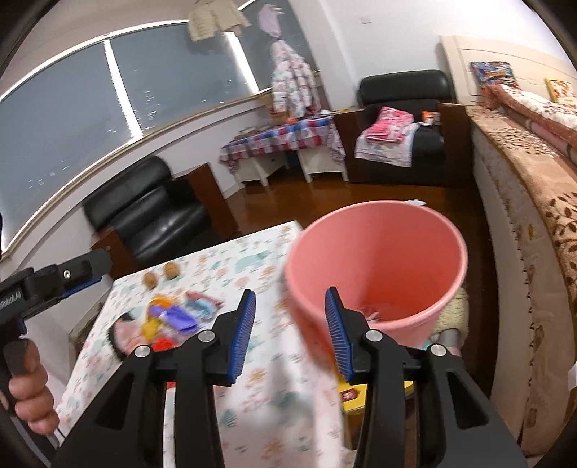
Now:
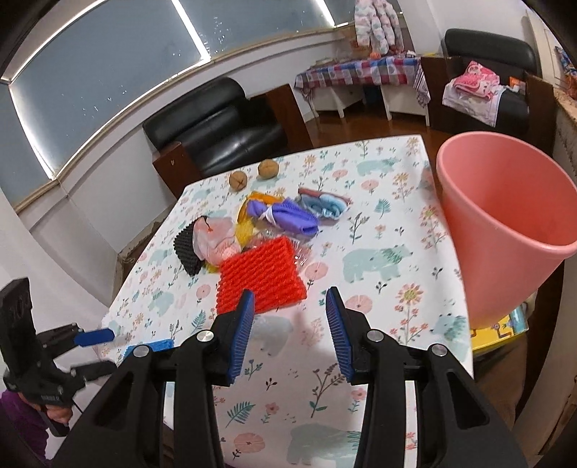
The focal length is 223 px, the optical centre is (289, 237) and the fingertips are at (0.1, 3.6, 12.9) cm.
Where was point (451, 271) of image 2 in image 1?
[287, 357]
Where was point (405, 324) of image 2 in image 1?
[252, 397]
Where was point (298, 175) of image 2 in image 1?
[192, 275]
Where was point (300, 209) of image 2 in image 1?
[183, 312]
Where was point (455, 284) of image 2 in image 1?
[290, 366]
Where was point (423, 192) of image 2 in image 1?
[280, 285]
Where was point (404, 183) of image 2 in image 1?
[269, 276]
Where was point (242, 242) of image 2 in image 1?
[150, 338]
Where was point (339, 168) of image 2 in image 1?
[222, 266]
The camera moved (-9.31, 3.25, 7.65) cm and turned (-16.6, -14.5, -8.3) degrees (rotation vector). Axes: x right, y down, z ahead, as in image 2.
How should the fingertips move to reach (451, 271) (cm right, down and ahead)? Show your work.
In image 1: (287, 357)
Lens distortion: too large to triangulate
Depth: about 14.6 cm
Right of the camera: about 13.2 cm
Down from the camera: about 2.9 cm
Offset = (right, down, depth) - fingertips = (13.2, 2.9, 14.6) - (0.1, 3.6, 12.9) = (13.1, -0.7, 1.7) cm
Between the fingers? no
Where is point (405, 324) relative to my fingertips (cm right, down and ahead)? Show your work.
In image 1: (252, 397)
Lens distortion: too large to triangulate
Depth: about 14.4 cm
Right of the camera: about 8.8 cm
Down from the camera: about 6.7 cm
Offset = (right, down, depth) - fingertips = (8.8, 6.7, 14.4) - (0.1, 3.6, 12.9) = (8.7, 3.1, 1.5) cm
Between the fingers? no
